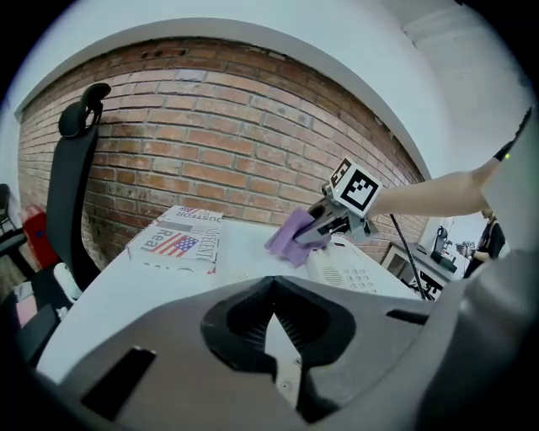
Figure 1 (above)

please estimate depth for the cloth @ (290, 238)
About 266mm from the camera.

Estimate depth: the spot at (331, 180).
It's 230mm away.

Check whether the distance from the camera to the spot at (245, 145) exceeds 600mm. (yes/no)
no

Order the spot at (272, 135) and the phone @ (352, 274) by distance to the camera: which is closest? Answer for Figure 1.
Looks like the phone @ (352, 274).

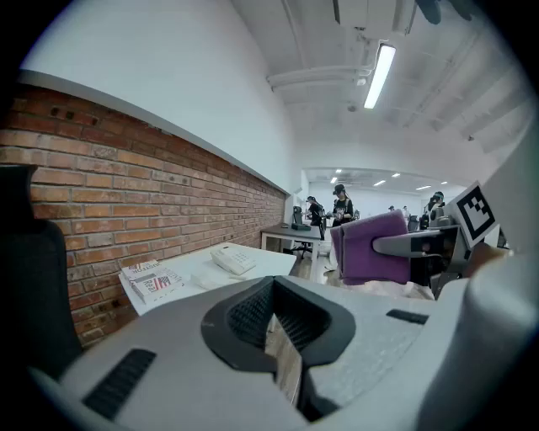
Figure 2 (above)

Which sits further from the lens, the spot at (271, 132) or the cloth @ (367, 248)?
I think the spot at (271, 132).

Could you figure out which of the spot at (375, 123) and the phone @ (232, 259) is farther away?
I think the spot at (375, 123).

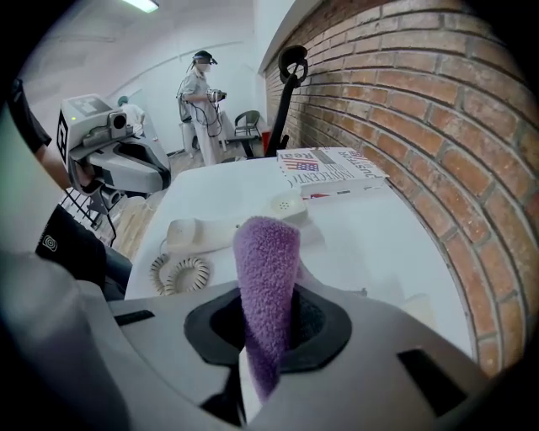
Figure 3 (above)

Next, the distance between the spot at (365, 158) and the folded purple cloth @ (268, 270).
The distance is about 410mm.

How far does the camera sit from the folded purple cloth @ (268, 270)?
Depth: 65mm.

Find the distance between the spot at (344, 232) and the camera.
Roughly 193mm from the viewpoint.

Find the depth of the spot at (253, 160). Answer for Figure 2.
Looks like 1164mm.

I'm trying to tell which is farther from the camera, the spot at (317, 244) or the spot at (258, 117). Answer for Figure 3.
Looks like the spot at (258, 117).

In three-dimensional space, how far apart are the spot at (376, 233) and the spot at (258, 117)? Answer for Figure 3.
Around 2918mm.

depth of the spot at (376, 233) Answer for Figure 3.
Around 187mm.

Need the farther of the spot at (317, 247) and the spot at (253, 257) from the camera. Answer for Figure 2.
The spot at (317, 247).

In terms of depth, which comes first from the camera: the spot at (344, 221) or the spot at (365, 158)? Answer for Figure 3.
The spot at (344, 221) is nearer.

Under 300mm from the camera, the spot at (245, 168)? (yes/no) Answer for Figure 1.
no

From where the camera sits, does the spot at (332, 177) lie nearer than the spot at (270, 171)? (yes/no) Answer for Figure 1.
yes

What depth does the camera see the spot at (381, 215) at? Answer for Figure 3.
Around 211mm.

